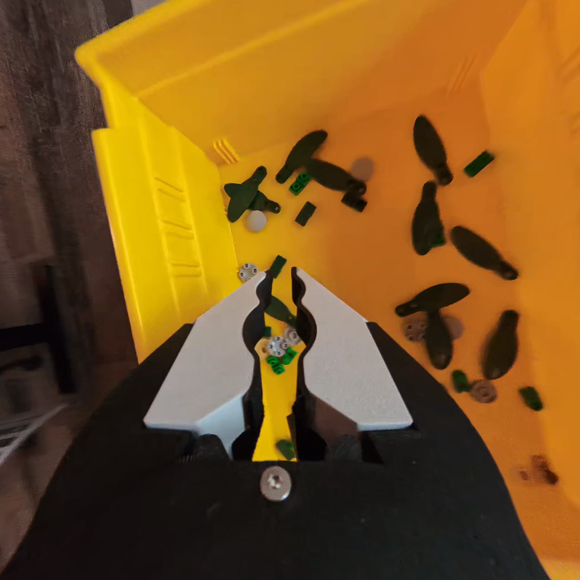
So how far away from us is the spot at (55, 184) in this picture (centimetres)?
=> Approximately 110.8 centimetres.
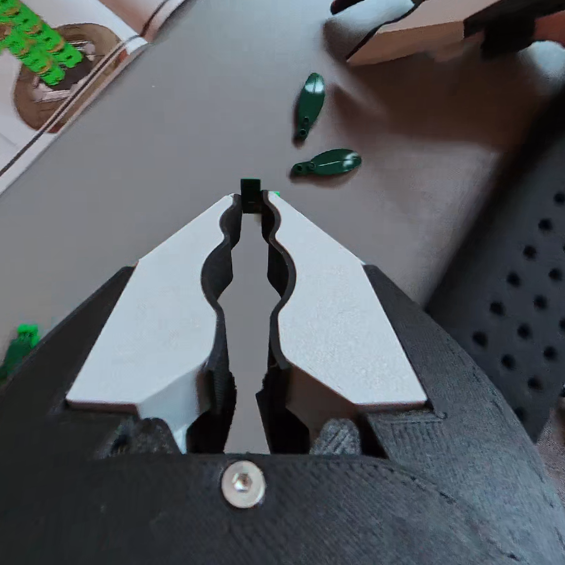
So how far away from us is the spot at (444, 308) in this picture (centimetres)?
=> Approximately 23.7 centimetres.
